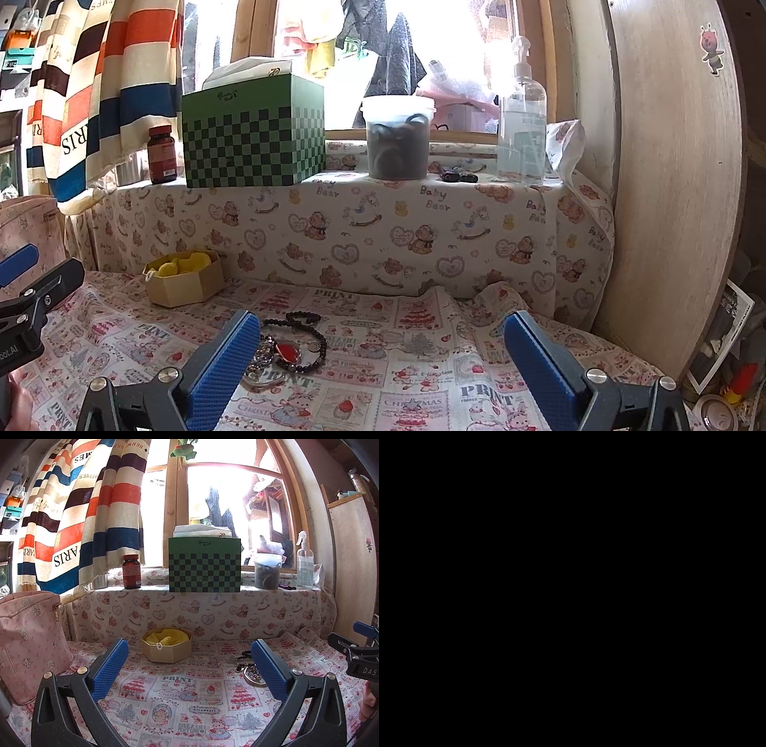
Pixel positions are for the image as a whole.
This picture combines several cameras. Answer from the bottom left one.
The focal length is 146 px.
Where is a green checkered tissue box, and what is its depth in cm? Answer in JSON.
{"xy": [205, 564], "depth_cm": 33.0}
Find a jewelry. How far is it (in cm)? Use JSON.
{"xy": [250, 668], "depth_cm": 25.4}
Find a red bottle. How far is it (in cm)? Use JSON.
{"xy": [131, 572], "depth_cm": 39.3}
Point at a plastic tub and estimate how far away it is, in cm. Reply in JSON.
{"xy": [267, 572], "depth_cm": 37.0}
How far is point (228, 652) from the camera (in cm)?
32.6
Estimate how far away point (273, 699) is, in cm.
16.0
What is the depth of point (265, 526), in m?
0.72
